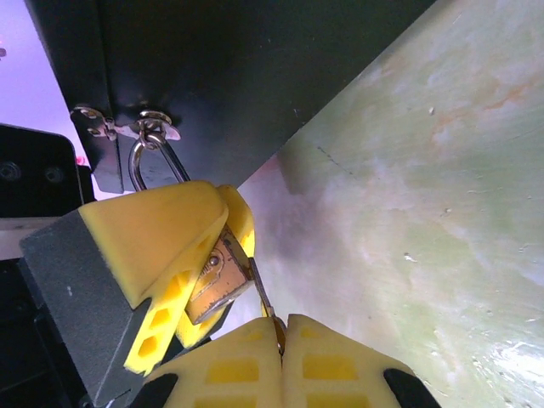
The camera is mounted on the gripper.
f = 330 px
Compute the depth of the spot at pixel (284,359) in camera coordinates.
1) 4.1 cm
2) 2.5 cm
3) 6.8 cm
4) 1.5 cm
3
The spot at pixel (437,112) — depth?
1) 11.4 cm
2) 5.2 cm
1
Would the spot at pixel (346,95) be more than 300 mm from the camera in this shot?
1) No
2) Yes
1
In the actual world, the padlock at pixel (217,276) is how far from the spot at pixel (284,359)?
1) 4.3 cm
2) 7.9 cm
1
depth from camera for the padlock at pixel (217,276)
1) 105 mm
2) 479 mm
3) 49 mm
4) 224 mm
1
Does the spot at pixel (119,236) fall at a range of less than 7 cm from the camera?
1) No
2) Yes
1
